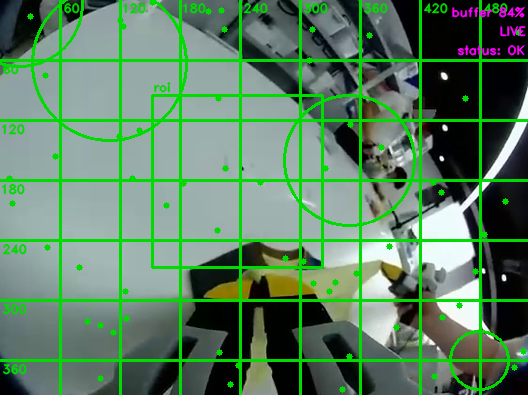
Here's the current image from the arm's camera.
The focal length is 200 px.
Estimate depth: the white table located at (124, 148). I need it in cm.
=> 19.9 cm from the camera.
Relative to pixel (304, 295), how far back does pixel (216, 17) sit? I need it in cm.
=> 138.1 cm more distance.
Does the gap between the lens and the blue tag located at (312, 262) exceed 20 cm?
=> Yes
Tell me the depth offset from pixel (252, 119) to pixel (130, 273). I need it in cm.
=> I'd say -32.8 cm.
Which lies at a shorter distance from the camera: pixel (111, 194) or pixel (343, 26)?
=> Pixel (111, 194) is nearer.
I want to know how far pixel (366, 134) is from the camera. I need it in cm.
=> The camera is 120.2 cm from pixel (366, 134).
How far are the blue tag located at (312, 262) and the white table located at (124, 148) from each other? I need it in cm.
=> Roughly 37.8 cm in a straight line.
